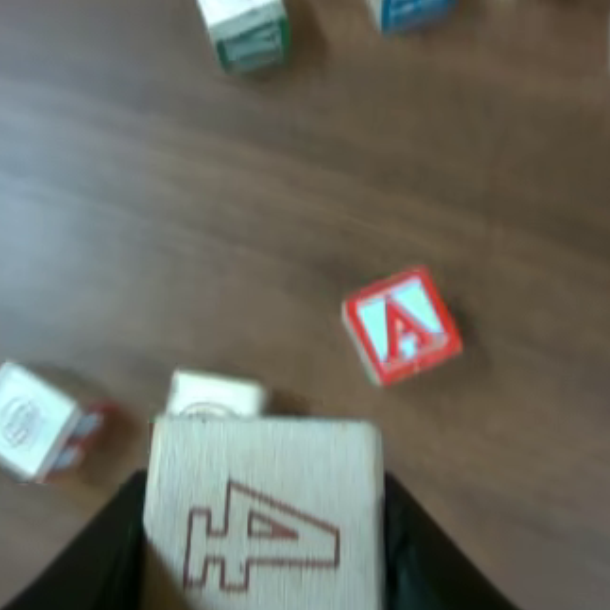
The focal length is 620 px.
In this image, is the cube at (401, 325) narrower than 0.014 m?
No.
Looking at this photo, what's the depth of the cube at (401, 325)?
Roughly 19.8 cm.
